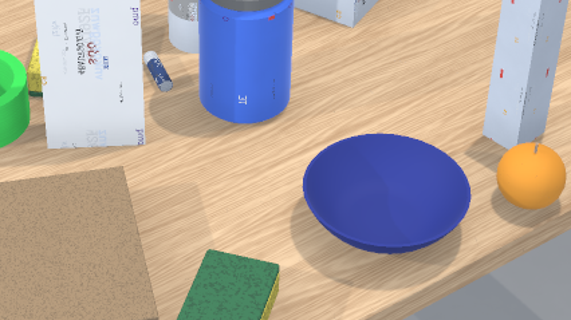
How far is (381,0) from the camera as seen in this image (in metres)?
1.60

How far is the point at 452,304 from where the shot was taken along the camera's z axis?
2268 mm

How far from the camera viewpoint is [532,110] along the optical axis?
140.5 cm

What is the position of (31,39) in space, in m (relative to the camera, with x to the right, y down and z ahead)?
(-0.256, -0.122, 1.533)

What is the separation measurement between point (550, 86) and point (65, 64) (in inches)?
17.35

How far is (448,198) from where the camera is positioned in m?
1.35

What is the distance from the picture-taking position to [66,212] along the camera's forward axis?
51.02 inches

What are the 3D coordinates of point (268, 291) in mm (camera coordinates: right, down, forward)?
(-14, 106, 1240)

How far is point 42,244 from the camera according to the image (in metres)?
1.27

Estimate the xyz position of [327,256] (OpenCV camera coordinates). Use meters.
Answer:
(0.036, 0.083, 1.316)

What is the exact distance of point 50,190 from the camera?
1.31 meters

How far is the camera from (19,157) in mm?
1399

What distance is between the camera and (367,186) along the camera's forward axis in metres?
1.38
